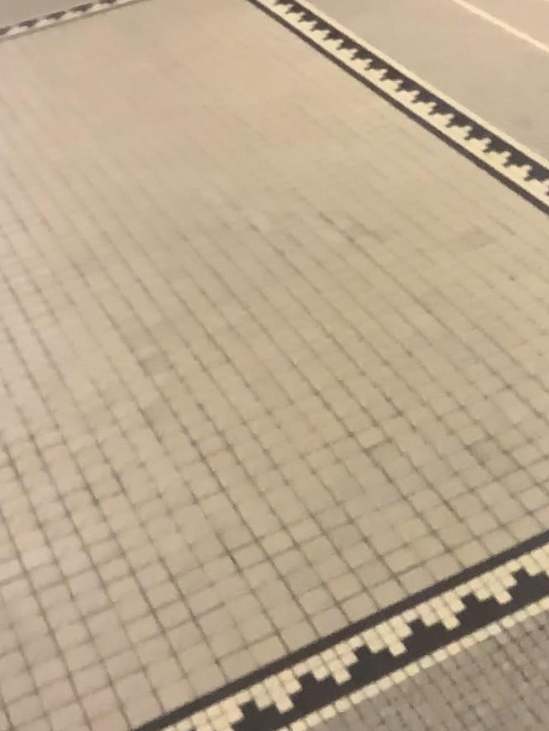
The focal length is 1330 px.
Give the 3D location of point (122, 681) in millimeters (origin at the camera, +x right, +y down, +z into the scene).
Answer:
(-193, 408, 1746)

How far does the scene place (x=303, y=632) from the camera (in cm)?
176

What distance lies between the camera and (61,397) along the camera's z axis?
2.28 meters

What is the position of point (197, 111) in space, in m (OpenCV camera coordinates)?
(-0.18, -0.59, 3.12)

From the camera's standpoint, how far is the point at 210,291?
8.14ft

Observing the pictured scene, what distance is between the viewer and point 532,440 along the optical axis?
6.54 ft

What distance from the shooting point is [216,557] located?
1903 millimetres

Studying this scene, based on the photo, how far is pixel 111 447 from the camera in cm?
215

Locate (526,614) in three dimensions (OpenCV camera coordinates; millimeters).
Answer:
(327, 324, 1721)

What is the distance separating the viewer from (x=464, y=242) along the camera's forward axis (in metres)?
2.48

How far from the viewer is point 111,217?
109 inches

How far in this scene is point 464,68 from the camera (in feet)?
10.1
